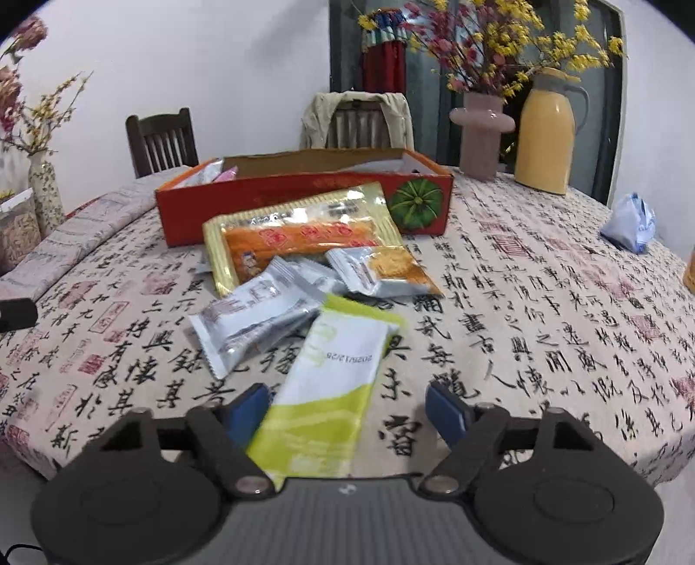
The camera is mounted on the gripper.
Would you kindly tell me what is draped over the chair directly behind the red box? A light-coloured cloth or garment is draped over the back of that chair.
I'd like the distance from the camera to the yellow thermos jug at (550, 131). 0.53 m.
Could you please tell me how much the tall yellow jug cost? I'm sorry, but the photo can't show what the jug cost, so I can't tell.
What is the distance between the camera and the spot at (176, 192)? 0.29 m.
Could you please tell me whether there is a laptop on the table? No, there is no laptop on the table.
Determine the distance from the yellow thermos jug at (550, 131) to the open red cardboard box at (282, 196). 0.63 m.
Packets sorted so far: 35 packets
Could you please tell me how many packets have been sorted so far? 35 packets
